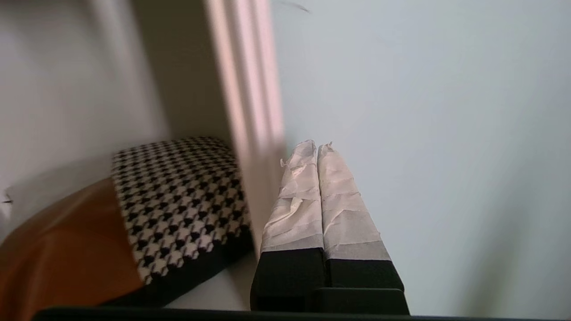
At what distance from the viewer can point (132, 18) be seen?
0.566 metres

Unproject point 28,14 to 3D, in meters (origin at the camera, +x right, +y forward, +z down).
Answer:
(-0.455, 0.509, -0.268)

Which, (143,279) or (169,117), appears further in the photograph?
(169,117)

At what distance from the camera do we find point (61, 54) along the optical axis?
21.46 inches

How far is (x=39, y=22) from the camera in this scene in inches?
20.37

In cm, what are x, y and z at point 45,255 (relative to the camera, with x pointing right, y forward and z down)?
(-29.4, 35.1, 10.7)

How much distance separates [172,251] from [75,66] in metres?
0.446

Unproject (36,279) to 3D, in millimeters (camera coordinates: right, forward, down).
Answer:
(-296, 341, 132)

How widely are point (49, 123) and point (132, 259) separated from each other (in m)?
0.389

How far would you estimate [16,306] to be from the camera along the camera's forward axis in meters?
0.325

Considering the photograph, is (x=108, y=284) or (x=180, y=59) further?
(x=180, y=59)

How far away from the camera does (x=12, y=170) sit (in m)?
0.561

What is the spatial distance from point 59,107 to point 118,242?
0.368m

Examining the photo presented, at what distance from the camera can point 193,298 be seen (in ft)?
1.390

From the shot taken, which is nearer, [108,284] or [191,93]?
[108,284]

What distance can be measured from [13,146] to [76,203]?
11.51 inches

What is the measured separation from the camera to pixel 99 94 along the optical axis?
0.592 m

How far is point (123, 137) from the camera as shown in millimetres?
640

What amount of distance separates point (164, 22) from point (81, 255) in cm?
46.0

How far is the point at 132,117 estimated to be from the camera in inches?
24.92

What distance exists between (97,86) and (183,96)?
168 mm
